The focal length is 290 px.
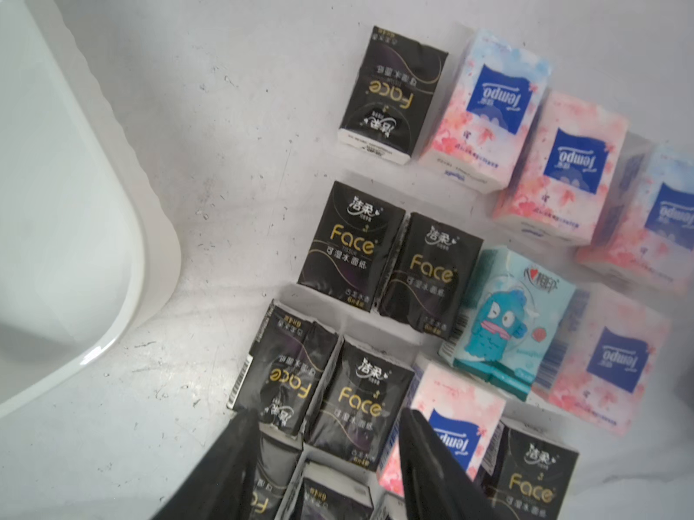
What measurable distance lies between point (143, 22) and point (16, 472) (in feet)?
0.930

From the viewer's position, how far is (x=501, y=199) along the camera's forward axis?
0.196 metres

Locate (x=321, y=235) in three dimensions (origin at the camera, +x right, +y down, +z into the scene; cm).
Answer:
(-1.6, -1.3, 17.1)

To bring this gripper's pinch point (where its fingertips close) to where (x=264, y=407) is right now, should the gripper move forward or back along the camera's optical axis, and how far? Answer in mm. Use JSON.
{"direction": "forward", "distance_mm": 72}

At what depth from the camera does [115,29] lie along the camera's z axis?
7.05 inches

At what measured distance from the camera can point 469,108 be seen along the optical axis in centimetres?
17.2

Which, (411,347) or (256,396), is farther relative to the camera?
(411,347)

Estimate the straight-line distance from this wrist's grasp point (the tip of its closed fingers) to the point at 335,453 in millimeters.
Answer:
96

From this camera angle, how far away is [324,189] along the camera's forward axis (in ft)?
0.635

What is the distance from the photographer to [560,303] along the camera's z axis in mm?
178

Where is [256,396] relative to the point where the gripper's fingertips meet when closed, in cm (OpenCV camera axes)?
(-4.8, 2.3, 7.1)

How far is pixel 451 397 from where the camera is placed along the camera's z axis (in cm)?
17.3

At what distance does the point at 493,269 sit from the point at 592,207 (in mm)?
67

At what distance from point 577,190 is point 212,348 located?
24.2cm

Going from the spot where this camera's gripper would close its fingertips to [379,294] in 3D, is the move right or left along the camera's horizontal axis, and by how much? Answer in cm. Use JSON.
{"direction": "right", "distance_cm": 2.4}

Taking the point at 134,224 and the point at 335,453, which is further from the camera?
the point at 335,453

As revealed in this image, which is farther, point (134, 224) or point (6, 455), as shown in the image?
point (6, 455)

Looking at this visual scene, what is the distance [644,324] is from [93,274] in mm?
341

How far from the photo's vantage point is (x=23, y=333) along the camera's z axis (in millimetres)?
174

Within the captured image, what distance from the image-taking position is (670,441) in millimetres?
218

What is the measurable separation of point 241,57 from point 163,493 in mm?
271

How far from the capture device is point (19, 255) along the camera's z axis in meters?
0.172

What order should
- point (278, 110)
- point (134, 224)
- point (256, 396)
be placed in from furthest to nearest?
point (278, 110)
point (256, 396)
point (134, 224)

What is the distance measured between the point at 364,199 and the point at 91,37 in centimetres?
20.1

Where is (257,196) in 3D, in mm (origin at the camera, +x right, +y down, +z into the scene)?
(-60, -39, 189)

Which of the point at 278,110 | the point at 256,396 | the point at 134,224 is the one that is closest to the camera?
the point at 134,224

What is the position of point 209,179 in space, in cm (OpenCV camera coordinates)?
(-9.0, -4.9, 18.5)
